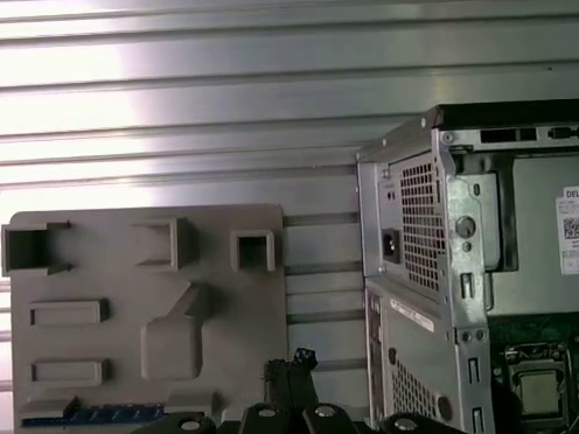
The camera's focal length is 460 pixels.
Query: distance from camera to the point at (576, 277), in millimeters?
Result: 235 mm
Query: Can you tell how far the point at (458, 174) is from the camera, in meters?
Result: 0.215 m
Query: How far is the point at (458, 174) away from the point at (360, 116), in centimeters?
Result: 17.9 cm
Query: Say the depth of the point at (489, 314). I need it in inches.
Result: 9.1 in
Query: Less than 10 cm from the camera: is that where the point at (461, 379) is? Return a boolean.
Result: False
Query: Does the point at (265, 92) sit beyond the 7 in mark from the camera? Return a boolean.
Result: True
